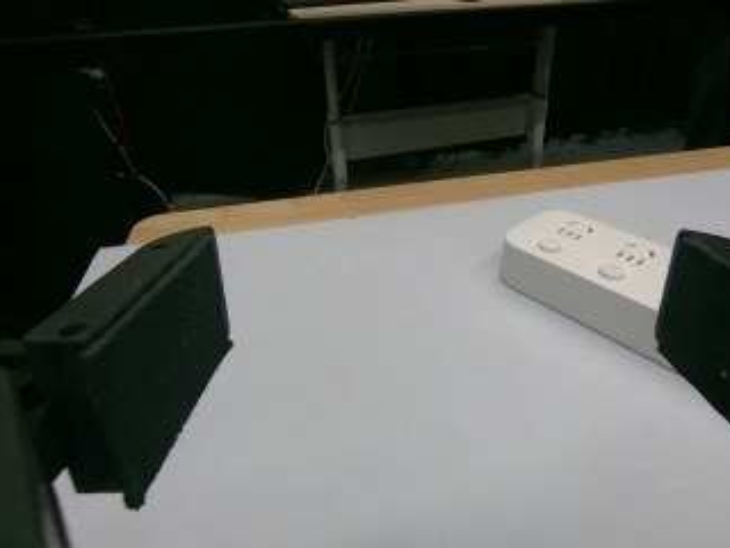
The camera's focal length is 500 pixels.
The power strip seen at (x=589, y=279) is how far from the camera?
About 278 mm.
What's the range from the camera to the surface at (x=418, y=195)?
About 511 mm.
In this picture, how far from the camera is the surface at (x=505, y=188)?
About 512 mm.
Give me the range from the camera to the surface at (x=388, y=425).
About 239 mm.
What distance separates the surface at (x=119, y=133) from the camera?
About 1746 mm.
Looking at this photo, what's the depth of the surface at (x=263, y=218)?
About 489 mm.
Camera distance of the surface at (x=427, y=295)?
About 328 mm.
